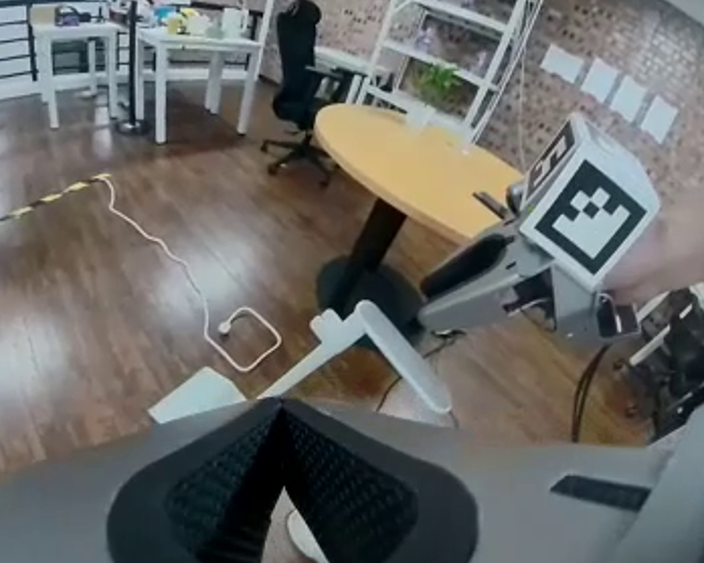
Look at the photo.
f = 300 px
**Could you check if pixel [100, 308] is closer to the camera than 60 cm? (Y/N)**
N.

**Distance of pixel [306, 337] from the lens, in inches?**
About 47.1 in.

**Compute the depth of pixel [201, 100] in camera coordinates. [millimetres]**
About 2406 mm.

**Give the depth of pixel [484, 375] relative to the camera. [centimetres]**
About 140.5 cm.

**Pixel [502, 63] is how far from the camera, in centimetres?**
About 216.2 cm.

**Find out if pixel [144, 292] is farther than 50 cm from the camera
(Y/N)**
Y.

